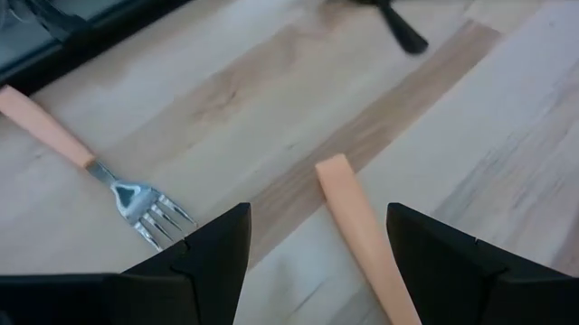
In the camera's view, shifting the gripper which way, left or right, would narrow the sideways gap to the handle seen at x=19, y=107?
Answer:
left
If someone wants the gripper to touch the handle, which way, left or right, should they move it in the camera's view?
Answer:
left
